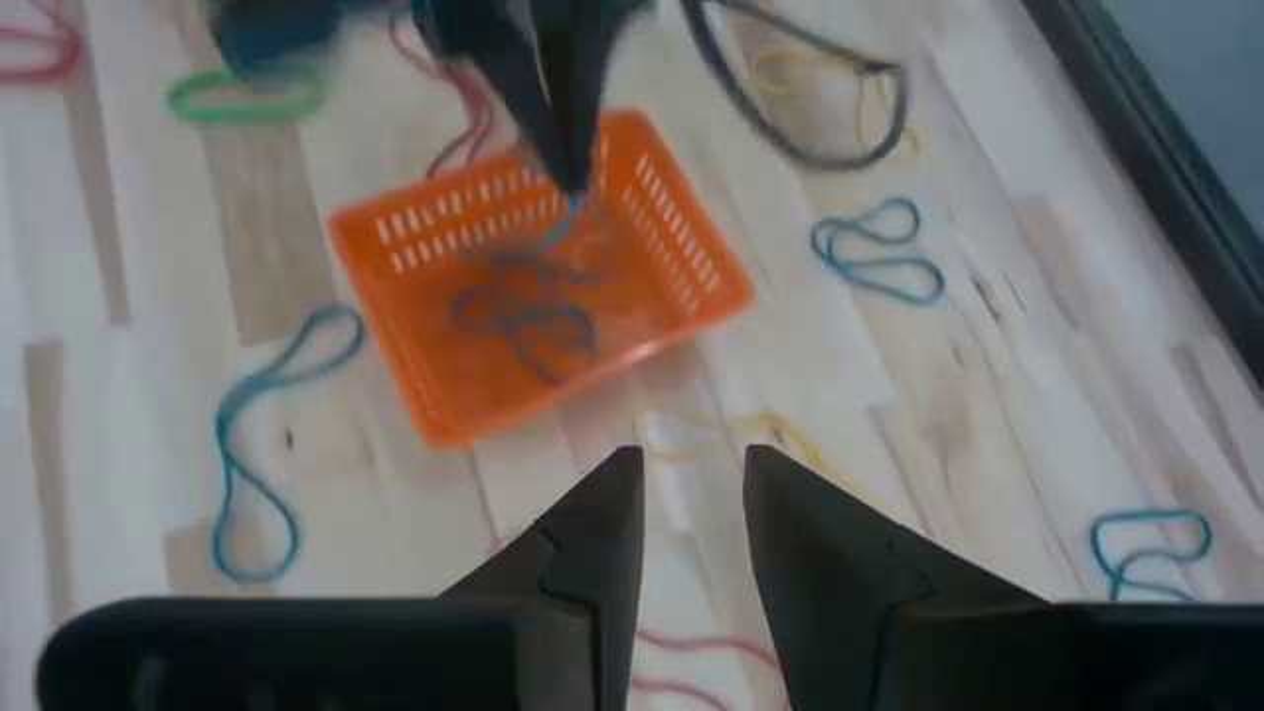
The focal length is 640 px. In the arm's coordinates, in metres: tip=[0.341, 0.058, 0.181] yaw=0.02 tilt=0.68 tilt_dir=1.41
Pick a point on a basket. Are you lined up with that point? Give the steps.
Basket: pixel (415, 236)
Where the gripper would land, going straight down: (595, 528)
Gap right in the image: about -0.090 m
Gap up in the image: about 0.130 m
Image right, in the arm's axes = (cos(yaw), sin(yaw)) = (cos(0.02), sin(0.02)) = (1.000, 0.020)
Image up, in the arm's axes = (-sin(yaw), cos(yaw)) = (-0.020, 1.000)
Move = gap right * image right + gap up * image up = -0.090 * (1.000, 0.020) + 0.130 * (-0.020, 1.000) = (-0.093, 0.128) m
Goal = tip + move = (0.341, 0.058) + (-0.093, 0.128) = (0.248, 0.186) m
Length of the move = sqrt((-0.093)^2 + 0.128^2) = 0.158 m
Lined up (within 0.02 m)? 0.158 >= 0.02, so no
